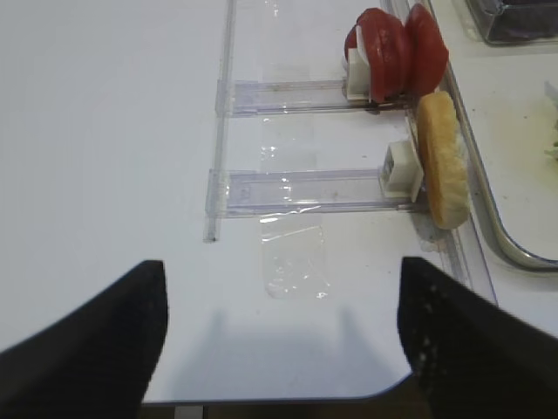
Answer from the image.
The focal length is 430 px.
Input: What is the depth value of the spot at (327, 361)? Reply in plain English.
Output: The spot at (327, 361) has a depth from the camera of 26.0cm.
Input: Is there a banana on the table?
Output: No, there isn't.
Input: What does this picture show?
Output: Two dark gripper fingers are over a white table with a clear strip frame, red slices and a tan slice beside white blocks, and part of a tray on the right.
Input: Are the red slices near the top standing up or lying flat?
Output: They are standing upright.
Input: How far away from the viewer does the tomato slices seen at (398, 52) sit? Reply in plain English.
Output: In this image, the depth of the tomato slices seen at (398, 52) is roughly 32.7cm.
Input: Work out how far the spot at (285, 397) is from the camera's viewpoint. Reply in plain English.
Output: By my estimate, the spot at (285, 397) is 25.1cm from the camera.
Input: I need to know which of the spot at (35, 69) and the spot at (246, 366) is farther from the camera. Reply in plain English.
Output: Of the spot at (35, 69) and the spot at (246, 366), the more distant from the viewpoint is the spot at (35, 69).
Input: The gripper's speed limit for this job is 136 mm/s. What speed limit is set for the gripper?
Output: The speed limit is 136 mm/s.
